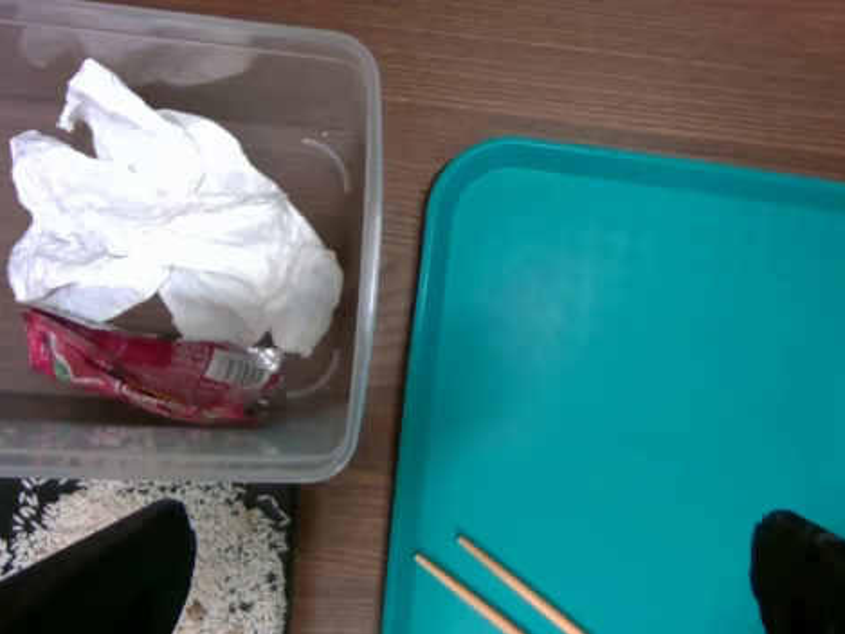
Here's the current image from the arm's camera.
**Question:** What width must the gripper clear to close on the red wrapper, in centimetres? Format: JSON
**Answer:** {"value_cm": 3.8}

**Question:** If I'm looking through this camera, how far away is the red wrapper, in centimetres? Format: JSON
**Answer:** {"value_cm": 30.8}

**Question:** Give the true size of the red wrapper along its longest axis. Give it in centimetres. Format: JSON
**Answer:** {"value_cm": 12.4}

